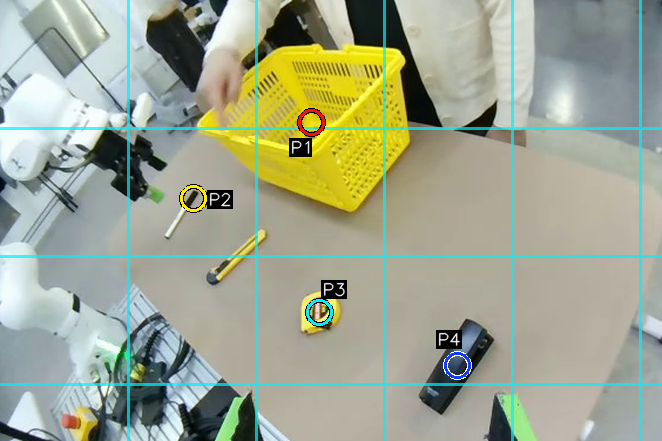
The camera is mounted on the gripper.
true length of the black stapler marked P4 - 114 mm
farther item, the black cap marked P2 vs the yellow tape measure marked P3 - the black cap
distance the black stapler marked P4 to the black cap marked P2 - 755 mm
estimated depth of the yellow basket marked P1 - 910 mm
